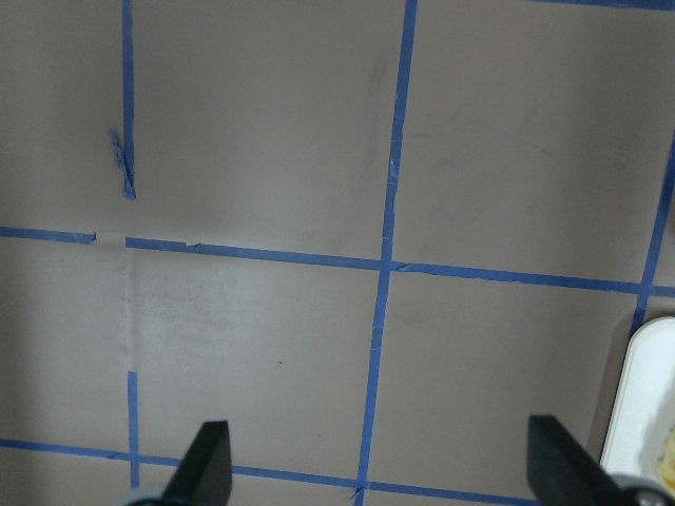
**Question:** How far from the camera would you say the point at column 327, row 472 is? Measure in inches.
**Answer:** 20.4 inches

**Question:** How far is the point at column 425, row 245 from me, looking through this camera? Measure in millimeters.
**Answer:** 454 millimeters

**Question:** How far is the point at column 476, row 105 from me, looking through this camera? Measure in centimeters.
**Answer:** 42.2 centimeters

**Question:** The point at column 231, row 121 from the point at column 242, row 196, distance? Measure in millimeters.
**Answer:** 67 millimeters

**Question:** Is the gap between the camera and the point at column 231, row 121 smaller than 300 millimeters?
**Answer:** nope

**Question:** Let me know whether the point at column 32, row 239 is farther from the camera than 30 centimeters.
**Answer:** yep

